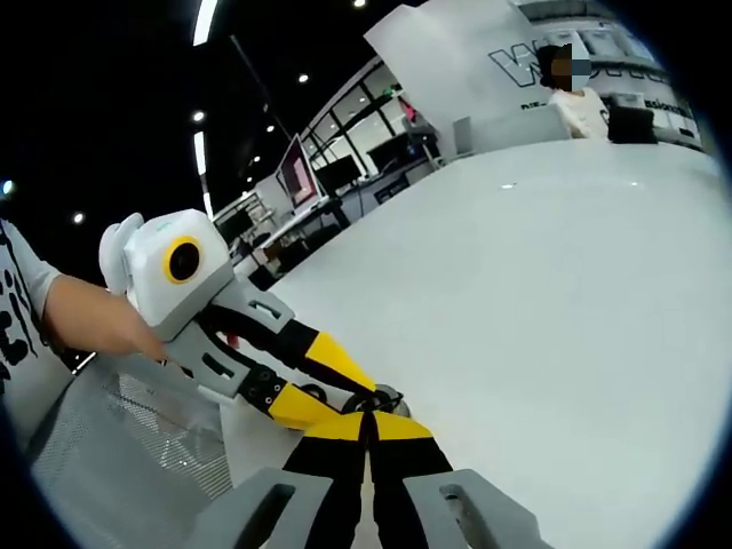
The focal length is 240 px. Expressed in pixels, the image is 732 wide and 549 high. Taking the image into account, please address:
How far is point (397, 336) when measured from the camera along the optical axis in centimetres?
20.2

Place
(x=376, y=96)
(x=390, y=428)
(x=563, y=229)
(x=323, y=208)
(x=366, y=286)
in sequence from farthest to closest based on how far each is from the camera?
(x=376, y=96)
(x=323, y=208)
(x=366, y=286)
(x=563, y=229)
(x=390, y=428)

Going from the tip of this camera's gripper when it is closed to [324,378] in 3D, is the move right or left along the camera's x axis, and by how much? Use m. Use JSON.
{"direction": "left", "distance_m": 0.032}

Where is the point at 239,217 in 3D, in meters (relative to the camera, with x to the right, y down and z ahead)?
(-1.443, -0.824, 2.354)

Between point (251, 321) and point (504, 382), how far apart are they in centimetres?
16.3

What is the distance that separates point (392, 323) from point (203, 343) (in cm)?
15.8

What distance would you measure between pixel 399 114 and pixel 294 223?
2.747 metres

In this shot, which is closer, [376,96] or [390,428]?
[390,428]

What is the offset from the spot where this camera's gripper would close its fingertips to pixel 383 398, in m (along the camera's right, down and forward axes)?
(0.005, 0.001, 0.006)

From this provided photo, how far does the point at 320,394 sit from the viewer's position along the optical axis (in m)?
0.184

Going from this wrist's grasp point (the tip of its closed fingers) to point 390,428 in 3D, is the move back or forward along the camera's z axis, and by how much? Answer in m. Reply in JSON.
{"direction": "back", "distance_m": 0.042}

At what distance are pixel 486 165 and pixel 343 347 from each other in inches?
24.37

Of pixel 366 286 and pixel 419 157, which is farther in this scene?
pixel 419 157

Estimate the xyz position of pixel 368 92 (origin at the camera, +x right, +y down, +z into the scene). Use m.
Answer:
(0.005, -2.619, 2.386)

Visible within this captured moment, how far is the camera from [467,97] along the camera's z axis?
50.45 inches

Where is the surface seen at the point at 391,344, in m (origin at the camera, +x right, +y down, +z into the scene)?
(0.019, 0.044, 0.198)

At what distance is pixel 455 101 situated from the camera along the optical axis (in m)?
1.377

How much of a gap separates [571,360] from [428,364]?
97mm

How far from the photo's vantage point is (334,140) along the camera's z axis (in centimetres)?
317.0

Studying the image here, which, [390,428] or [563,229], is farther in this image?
[563,229]

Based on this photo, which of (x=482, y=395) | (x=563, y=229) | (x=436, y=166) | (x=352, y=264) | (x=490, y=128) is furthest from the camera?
(x=436, y=166)

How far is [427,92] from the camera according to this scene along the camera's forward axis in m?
1.492

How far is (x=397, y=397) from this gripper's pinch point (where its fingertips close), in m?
0.013

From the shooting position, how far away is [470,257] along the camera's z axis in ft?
0.779

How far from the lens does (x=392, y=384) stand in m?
0.162

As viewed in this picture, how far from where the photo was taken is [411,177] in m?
1.926

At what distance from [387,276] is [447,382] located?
18.2 centimetres
